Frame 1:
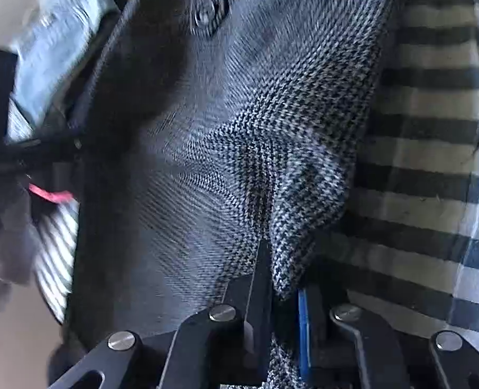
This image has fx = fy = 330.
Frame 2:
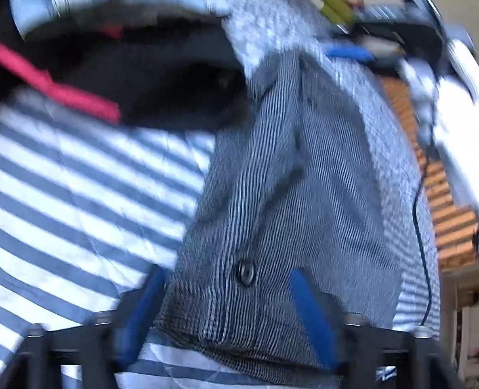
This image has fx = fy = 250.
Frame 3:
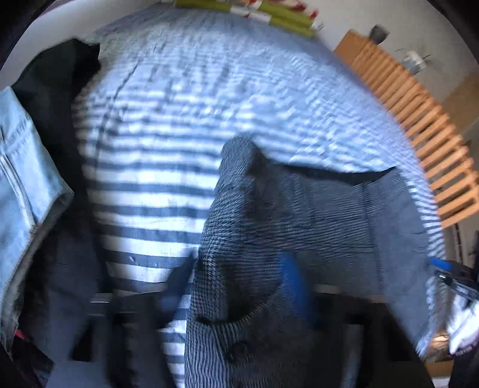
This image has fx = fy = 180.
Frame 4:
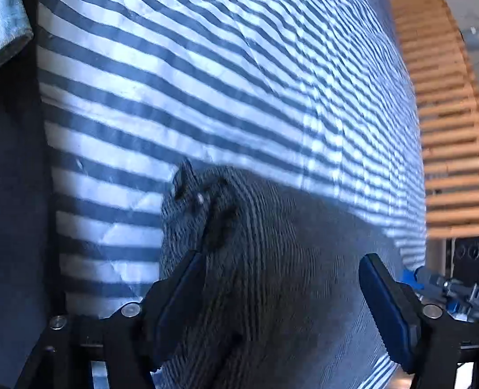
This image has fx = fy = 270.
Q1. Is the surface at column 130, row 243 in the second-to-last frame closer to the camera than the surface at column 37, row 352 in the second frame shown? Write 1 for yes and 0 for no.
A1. 0

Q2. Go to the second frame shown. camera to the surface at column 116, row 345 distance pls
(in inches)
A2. approx. 2.3 in

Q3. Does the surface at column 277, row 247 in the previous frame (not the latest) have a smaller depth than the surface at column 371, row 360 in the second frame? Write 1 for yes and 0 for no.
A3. 0

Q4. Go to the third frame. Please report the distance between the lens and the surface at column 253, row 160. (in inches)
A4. approx. 6.6 in

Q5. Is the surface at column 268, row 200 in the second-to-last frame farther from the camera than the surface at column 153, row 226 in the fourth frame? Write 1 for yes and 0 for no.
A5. 1

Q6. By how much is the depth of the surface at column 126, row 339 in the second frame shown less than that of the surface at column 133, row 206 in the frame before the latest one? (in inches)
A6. 3.2 in

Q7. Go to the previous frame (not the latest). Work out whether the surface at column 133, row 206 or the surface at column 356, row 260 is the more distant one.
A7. the surface at column 356, row 260

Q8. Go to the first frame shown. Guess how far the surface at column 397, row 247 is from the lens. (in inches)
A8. approx. 4.6 in

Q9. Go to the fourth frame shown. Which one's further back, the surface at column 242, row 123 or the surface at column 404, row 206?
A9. the surface at column 404, row 206

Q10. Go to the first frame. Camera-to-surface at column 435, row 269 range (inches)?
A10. approx. 4.1 in

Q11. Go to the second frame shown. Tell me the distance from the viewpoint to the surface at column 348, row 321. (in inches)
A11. approx. 2.9 in

